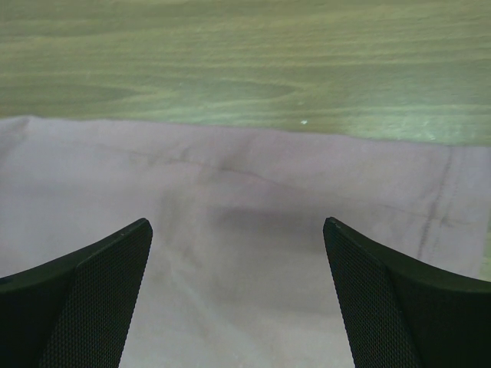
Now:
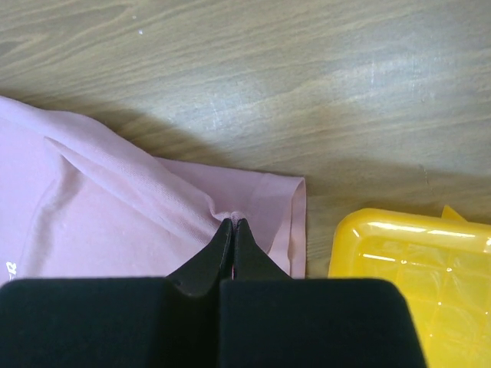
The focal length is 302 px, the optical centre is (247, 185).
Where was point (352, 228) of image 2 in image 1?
out of view
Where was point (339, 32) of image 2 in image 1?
out of view
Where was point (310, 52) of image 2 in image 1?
out of view
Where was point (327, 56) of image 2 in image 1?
out of view
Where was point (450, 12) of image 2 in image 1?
out of view
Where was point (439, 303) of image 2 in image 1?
out of view
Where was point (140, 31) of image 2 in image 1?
[304, 121]
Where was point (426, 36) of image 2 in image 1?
out of view
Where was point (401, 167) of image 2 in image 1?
out of view
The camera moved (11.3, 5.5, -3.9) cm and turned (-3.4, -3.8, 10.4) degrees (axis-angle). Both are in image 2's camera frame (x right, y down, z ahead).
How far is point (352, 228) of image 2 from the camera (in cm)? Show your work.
Match in image 1: out of view, so can't triangulate
Depth by eye ≈ 14.6 cm
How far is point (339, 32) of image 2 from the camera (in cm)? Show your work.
Match in image 1: out of view, so can't triangulate
Depth by eye ≈ 18.1 cm
